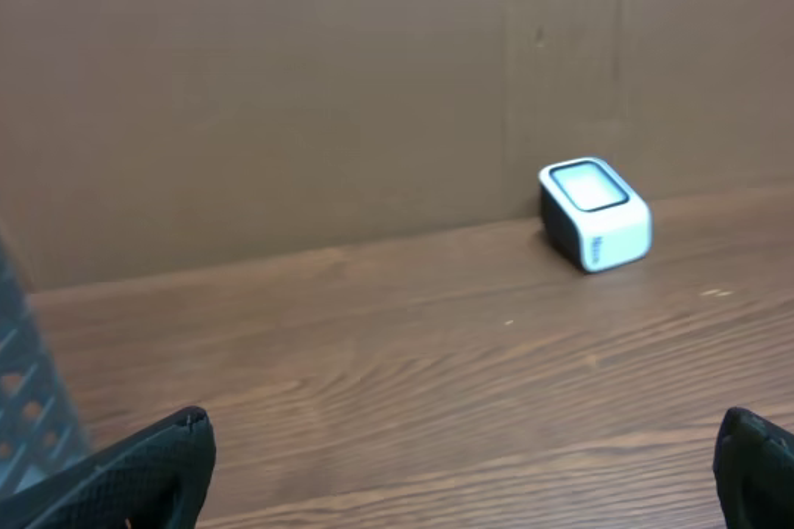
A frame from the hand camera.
Does the white barcode scanner appear to the left or to the right of the grey basket @ (34, 434) in the frame? Right
With the white barcode scanner as the destination, does the grey basket @ (34, 434) travel closer to the camera or farther from the camera? Farther
Is a finger opening of 20 cm too small for the white barcode scanner? No
